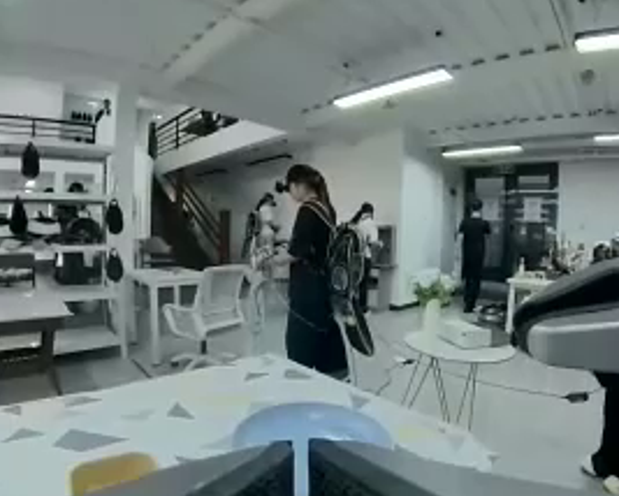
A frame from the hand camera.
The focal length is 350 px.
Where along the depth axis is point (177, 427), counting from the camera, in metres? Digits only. 0.55
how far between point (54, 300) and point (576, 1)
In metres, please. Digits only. 4.28
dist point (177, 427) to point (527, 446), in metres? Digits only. 2.03
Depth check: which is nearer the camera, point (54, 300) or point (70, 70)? point (54, 300)
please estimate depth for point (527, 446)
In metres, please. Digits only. 1.65
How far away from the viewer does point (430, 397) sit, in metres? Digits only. 2.33
